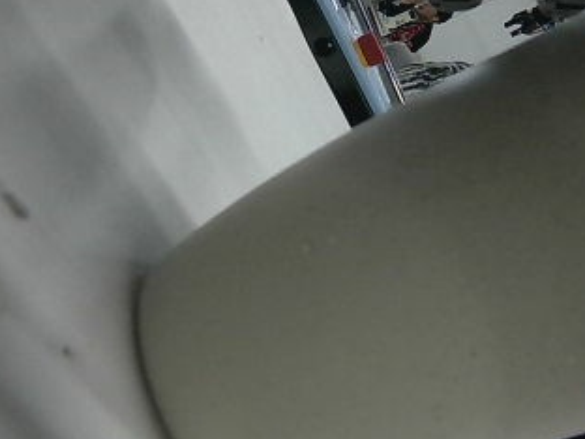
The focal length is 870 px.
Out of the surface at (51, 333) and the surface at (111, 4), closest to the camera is the surface at (51, 333).
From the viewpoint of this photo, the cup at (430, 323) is 6 in away.
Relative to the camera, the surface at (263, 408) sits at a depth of 6 in.
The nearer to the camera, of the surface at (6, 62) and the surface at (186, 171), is the surface at (6, 62).
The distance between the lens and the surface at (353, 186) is 6 in.
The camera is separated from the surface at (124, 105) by 8 in.
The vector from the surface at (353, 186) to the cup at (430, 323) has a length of 1 in.
